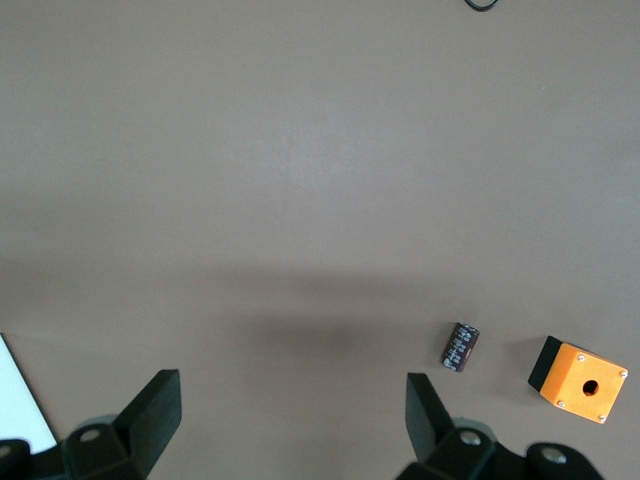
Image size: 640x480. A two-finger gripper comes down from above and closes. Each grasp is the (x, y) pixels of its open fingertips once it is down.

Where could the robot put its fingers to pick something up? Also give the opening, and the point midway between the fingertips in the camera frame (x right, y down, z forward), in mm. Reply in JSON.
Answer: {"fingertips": [[443, 334], [476, 349]], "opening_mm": 52, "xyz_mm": [192, 140, 538]}

